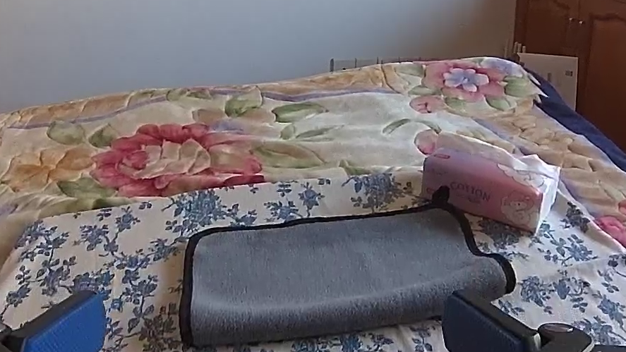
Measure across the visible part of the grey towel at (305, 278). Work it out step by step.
Real span ≈ 29.2 cm
Edge pixels: (182, 292), (503, 256)
Span in pixels = √((503 - 182)² + (292 - 256)²) = 323 px
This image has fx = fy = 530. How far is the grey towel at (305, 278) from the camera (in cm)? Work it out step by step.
Depth = focal length · real span / span in pixels = 530 · 29.2 / 323 = 47.9 cm
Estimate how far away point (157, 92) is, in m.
1.029
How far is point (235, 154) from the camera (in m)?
0.820
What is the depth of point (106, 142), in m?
0.870
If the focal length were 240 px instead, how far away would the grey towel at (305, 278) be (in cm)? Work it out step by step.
Depth = focal length · real span / span in pixels = 240 · 29.2 / 323 = 21.7 cm
